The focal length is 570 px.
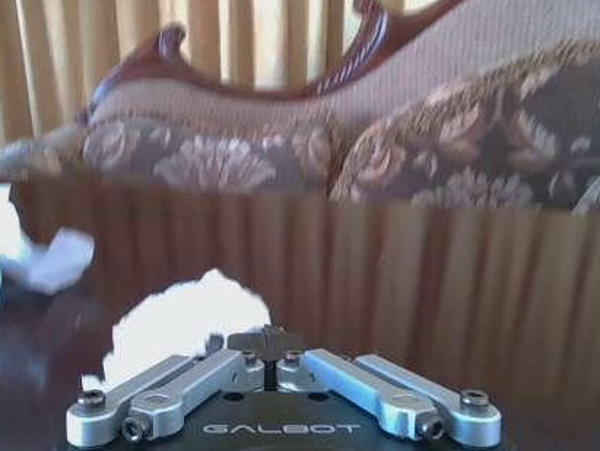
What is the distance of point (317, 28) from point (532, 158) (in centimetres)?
106.1

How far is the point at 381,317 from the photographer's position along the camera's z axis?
328 mm

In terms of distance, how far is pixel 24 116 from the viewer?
238.2 cm

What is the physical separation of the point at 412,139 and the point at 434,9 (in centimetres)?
43.1

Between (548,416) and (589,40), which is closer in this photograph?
(548,416)

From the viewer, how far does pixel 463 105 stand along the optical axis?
4.458 ft

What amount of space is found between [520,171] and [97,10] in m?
1.737

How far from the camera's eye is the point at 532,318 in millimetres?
331

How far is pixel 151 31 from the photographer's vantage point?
7.213 ft

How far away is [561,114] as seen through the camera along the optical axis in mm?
1304

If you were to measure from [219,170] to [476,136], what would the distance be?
0.625 m

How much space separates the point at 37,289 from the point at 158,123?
1.232m

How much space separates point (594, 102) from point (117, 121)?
1.145 meters

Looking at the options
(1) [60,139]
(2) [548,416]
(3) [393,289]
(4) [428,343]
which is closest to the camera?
(2) [548,416]

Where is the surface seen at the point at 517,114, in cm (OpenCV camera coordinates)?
(48.2, -24.9, 132.6)

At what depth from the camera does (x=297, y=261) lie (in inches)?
15.33

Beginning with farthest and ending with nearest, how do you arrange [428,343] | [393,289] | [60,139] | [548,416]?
[60,139]
[393,289]
[428,343]
[548,416]

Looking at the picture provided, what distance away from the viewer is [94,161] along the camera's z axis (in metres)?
1.493

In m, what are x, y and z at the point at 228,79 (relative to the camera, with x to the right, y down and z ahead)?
(-0.281, -0.574, 2.211)

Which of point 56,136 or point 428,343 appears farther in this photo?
point 56,136

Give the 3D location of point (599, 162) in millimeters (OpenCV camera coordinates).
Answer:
(639, -136, 1297)

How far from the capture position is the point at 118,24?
2.216 metres

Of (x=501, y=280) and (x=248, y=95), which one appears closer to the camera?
(x=501, y=280)
